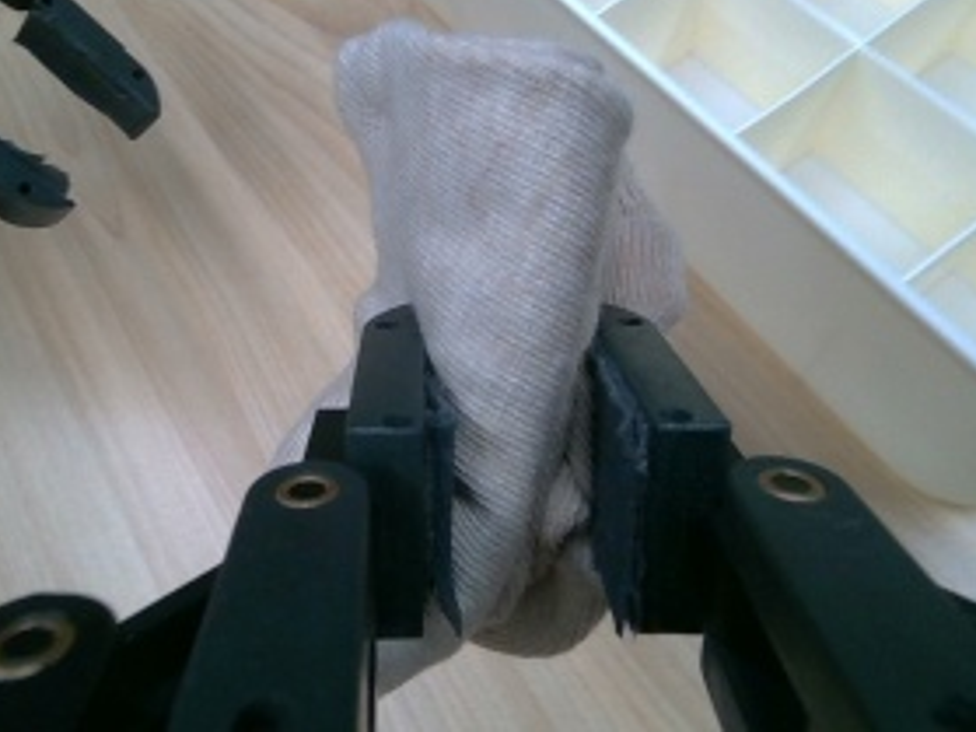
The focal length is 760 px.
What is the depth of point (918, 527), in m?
0.202
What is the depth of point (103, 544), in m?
0.233
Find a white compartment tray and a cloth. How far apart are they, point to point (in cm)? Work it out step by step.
White compartment tray: at (886, 54), depth ≈ 22.5 cm
Cloth: at (522, 232), depth ≈ 8.0 cm
Offset in the image plane ≈ 14.3 cm
Depth offset = 22.5 - 8.0 = 14.5 cm
Straight-line distance = √(offset in the image plane² + depth offset²) = √(14.3² + 14.5²) = 20.4 cm
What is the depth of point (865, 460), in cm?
21.1
